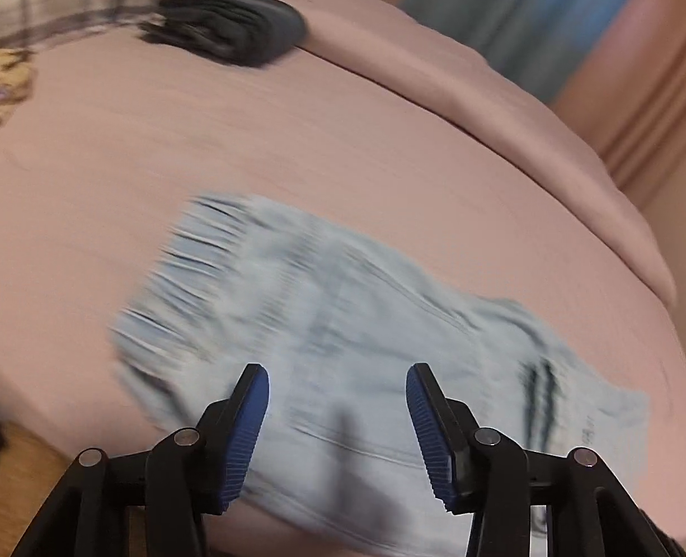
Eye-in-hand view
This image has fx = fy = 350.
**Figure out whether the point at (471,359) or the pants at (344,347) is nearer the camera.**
The pants at (344,347)

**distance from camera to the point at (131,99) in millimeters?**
About 259 mm

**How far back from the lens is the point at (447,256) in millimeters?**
About 295 mm

